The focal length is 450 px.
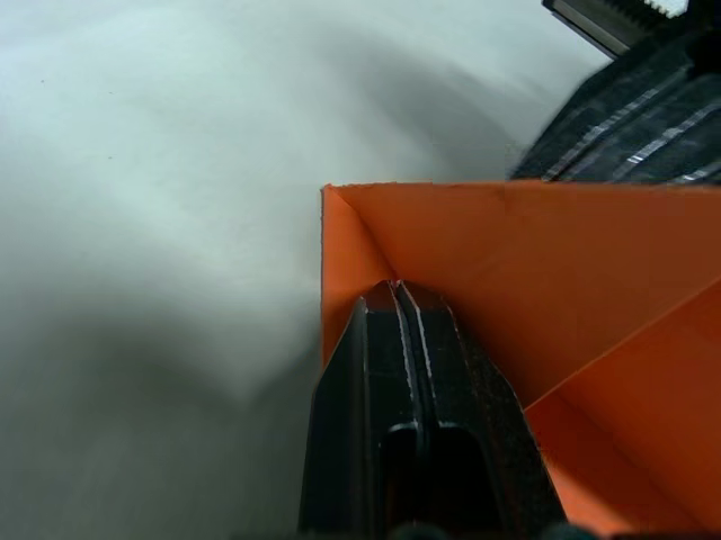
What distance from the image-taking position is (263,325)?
0.315 feet

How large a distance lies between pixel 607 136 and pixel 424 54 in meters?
0.118

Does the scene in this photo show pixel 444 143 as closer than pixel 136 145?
No

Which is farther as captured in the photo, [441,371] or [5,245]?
[5,245]

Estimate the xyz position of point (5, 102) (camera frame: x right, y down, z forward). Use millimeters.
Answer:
(-88, -41, 108)

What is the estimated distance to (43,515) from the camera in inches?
2.74

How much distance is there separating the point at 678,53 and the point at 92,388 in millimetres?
127

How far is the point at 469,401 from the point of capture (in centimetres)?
6.0

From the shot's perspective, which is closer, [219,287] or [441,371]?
[441,371]

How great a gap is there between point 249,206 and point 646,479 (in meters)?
0.107

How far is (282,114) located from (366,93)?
0.035 m

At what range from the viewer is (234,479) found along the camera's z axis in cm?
7.9

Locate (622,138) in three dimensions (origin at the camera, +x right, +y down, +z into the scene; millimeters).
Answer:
(50, -25, 83)

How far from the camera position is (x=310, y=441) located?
59 millimetres

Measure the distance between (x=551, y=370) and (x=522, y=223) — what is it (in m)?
0.024

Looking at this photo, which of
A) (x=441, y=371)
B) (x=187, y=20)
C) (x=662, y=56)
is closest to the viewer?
(x=441, y=371)

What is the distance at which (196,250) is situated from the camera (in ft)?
0.333

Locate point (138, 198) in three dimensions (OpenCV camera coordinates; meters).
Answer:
(-0.053, -0.017, 0.105)

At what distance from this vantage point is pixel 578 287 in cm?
6.3

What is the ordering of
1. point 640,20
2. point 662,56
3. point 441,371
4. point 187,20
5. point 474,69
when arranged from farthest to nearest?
point 474,69
point 187,20
point 640,20
point 662,56
point 441,371

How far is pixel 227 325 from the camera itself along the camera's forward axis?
0.308 ft

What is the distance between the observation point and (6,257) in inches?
3.49
